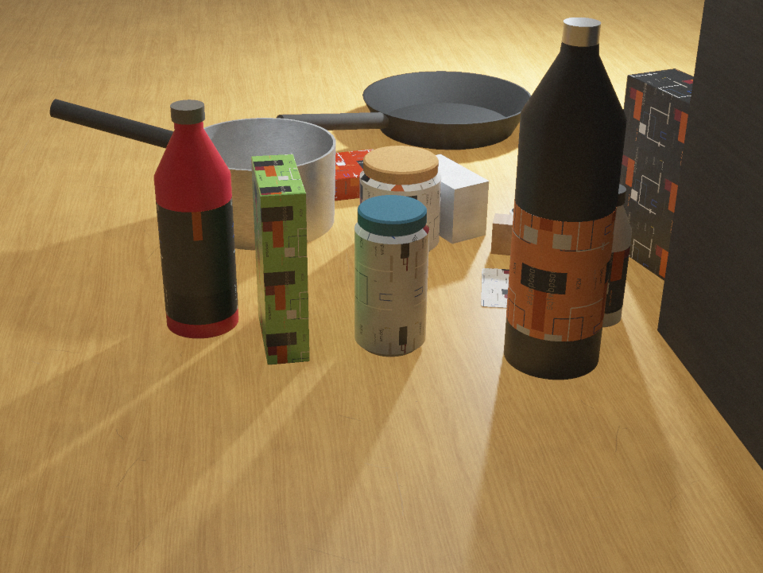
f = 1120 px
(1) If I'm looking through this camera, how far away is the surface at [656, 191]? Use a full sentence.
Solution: From the look of it, the surface at [656, 191] is 116.1 cm from the camera.
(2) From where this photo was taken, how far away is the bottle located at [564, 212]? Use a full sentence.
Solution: The bottle located at [564, 212] sits 92.9 cm from the camera.
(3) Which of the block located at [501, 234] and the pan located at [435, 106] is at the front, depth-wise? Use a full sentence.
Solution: Looking at the block located at [501, 234] and the pan located at [435, 106], the camera sits closer to the block.
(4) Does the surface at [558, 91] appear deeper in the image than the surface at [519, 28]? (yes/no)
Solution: No
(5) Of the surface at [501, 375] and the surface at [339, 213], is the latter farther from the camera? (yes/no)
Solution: Yes
